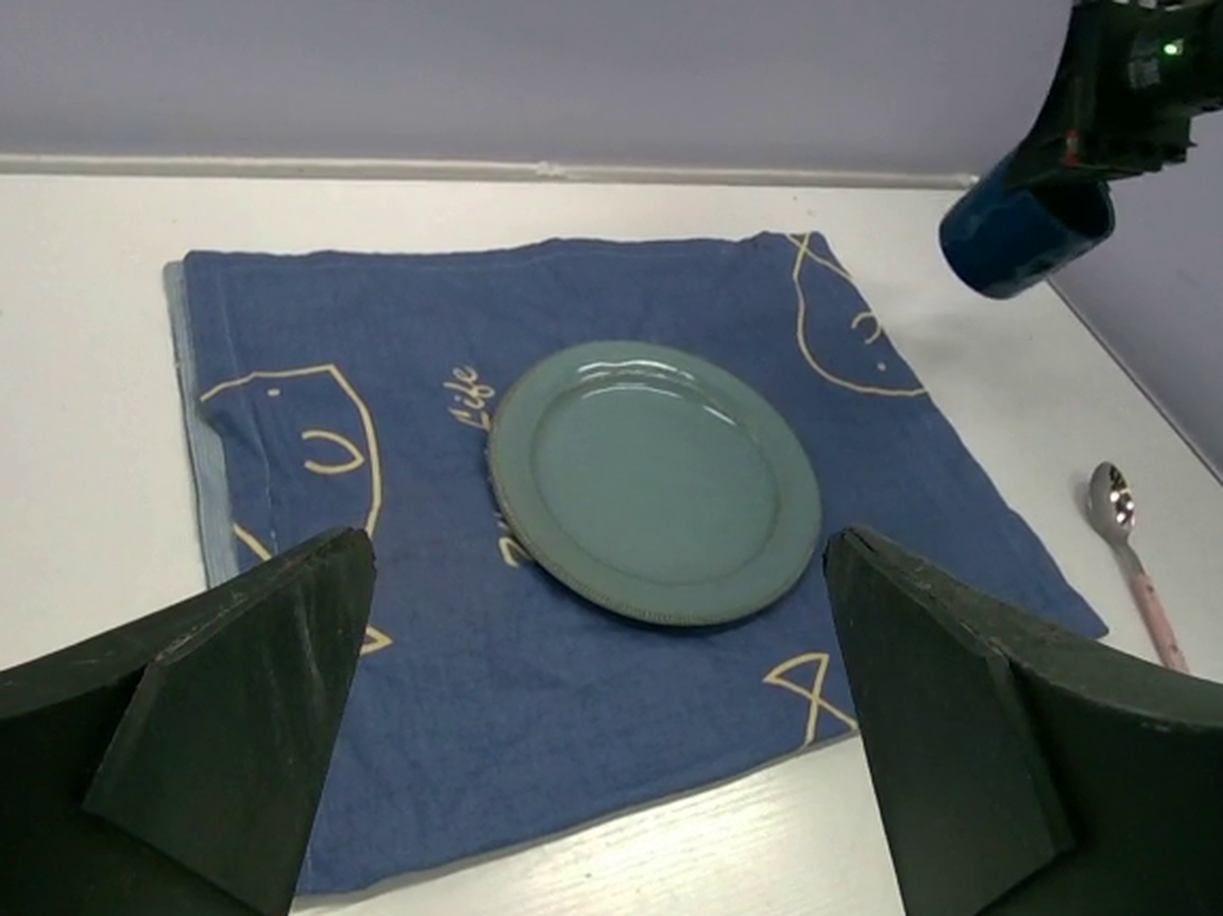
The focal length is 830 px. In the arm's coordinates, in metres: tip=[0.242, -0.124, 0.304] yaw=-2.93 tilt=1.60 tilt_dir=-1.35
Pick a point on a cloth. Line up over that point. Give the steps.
Cloth: at (515, 713)
Where the gripper would land: (446, 899)
Gap right in the picture ≈ 0.022 m
Gap up in the picture ≈ 0.083 m
Picture right, in the arm's axes = (cos(yaw), sin(yaw)) = (cos(-2.93), sin(-2.93)) = (-0.978, -0.210)
Picture up, in the arm's axes = (-sin(yaw), cos(yaw)) = (0.210, -0.978)
Move = gap right × picture right + gap up × picture up = 0.022 × (-0.978, -0.210) + 0.083 × (0.210, -0.978) = (-0.004, -0.086) m
New position = tip + move = (0.242, -0.124) + (-0.004, -0.086) = (0.238, -0.210) m
Distance to move = √((-0.004)² + (-0.086)²) = 0.086 m
Lined up to begin with (within 0.02 m)? 0.086 ≥ 0.02, so no
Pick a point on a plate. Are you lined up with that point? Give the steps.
Plate: at (652, 481)
Where the gripper would land: (446, 899)
Gap right in the picture ≈ 0.096 m
Gap up in the picture ≈ 0.244 m
Picture right, in the arm's axes = (cos(yaw), sin(yaw)) = (cos(-2.93), sin(-2.93)) = (-0.978, -0.210)
Picture up, in the arm's axes = (-sin(yaw), cos(yaw)) = (0.210, -0.978)
Move = gap right × picture right + gap up × picture up = 0.096 × (-0.978, -0.210) + 0.244 × (0.210, -0.978) = (-0.043, -0.259) m
New position = tip + move = (0.242, -0.124) + (-0.043, -0.259) = (0.199, -0.383) m
Distance to move = √((-0.043)² + (-0.259)²) = 0.263 m
Lined up (within 0.02 m)? 0.263 ≥ 0.02, so no
